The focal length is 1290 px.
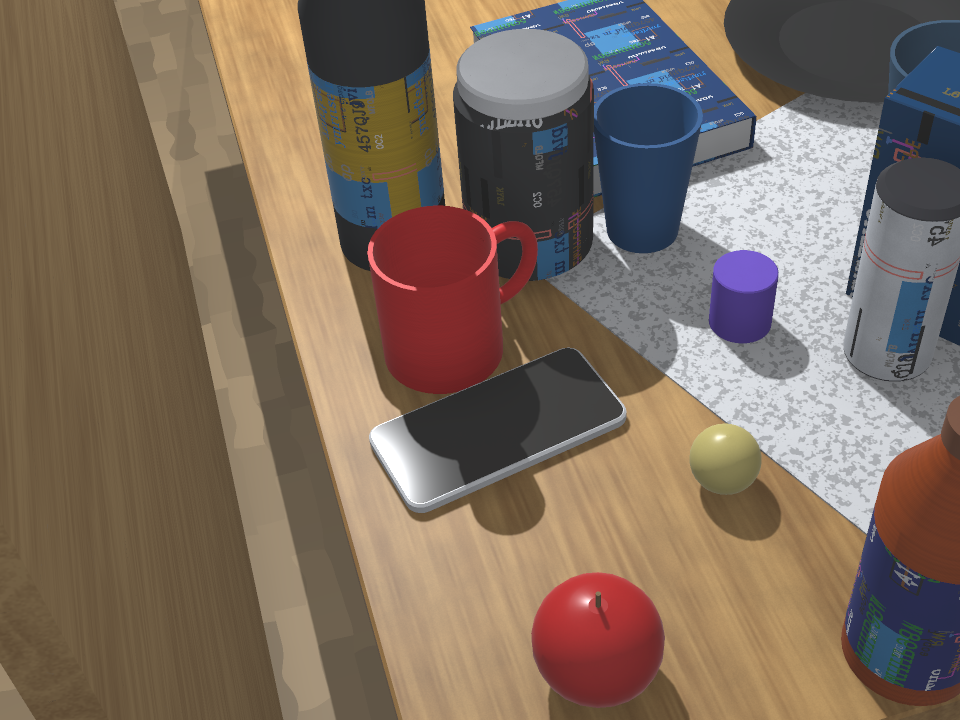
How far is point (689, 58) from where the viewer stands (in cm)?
98.1

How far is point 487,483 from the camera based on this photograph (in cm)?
74.3

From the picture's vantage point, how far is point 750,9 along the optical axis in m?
1.051

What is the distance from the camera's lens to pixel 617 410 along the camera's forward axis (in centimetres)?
76.9

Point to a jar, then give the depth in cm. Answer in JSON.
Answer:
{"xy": [528, 144], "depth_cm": 77.4}

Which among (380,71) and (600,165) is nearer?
(380,71)

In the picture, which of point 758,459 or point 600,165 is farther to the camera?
point 600,165

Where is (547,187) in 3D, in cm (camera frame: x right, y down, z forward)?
(4.2, -10.7, 80.0)

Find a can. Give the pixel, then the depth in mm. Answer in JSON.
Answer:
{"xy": [905, 270], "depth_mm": 713}

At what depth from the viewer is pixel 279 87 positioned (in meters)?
1.040

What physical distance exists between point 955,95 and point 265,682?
832 millimetres

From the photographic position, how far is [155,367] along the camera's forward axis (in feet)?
3.017

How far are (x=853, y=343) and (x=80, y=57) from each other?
0.589m

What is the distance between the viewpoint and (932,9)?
3.422 ft

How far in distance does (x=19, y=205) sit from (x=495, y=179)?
1.156 ft

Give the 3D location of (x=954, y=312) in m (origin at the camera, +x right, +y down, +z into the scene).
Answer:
(0.288, -0.029, 0.784)

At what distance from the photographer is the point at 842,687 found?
0.644 metres

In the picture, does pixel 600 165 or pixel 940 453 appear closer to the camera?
pixel 940 453

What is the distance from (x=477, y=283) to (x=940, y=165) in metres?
0.265
